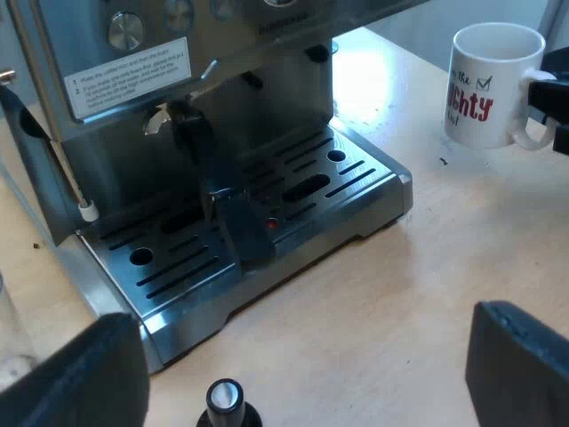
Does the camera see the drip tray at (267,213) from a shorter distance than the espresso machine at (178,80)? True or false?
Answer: false
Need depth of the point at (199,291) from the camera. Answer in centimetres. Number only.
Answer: 43.0
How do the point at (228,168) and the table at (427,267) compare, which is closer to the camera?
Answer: point at (228,168)
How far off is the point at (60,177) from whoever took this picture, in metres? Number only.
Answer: 0.428
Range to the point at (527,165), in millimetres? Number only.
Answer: 637
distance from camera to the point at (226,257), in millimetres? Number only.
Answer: 454
